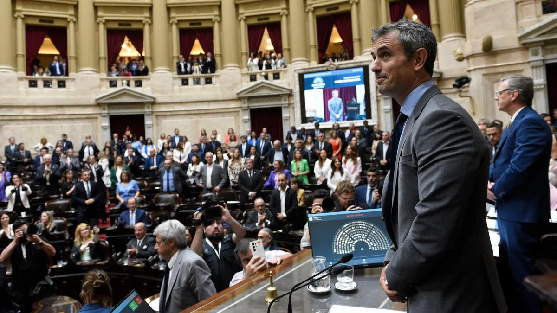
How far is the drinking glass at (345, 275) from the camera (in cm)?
215.0
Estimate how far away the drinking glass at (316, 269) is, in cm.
216.2
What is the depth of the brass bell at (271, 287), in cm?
203.9
